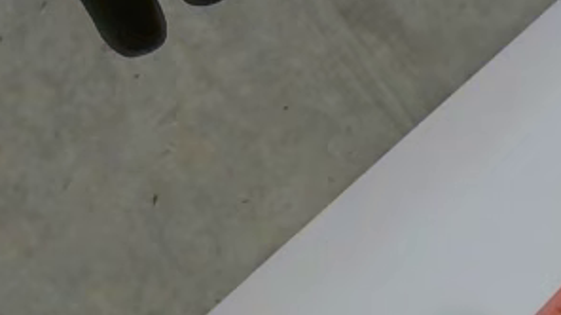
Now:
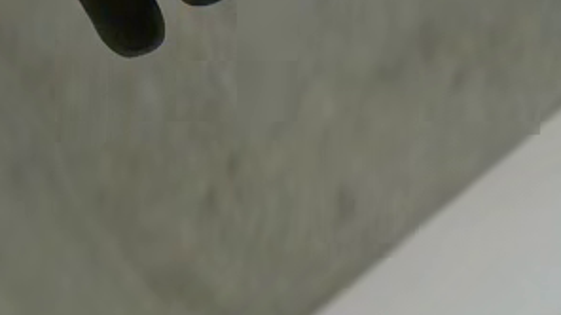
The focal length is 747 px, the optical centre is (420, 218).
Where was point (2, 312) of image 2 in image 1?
[210, 38]
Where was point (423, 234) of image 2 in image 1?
out of view
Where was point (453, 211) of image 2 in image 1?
out of view
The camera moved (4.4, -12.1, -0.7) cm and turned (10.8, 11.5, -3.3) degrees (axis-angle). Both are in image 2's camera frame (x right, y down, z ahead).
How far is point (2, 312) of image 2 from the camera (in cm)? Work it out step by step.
In image 1: (210, 38)
Lens distortion: small
With the camera's turn undone = (210, 38) rotated by (-10.8, -11.5, 3.3) degrees = (53, 157)
Shift in y = 157 - 312 = -155 px
Pixels from centre = 157 - 218 = -61 px
Depth = (focal length * move down - pixels from centre * move ahead) / shift = (747 * (-12.1) - (-61) * (-0.7)) / (-155) = (-9038.7 - 42.7) / (-155) = -9081.4 / (-155) = 58.6 cm
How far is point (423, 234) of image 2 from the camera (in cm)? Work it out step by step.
In image 1: out of view, so can't triangulate
Estimated depth: about 77.8 cm
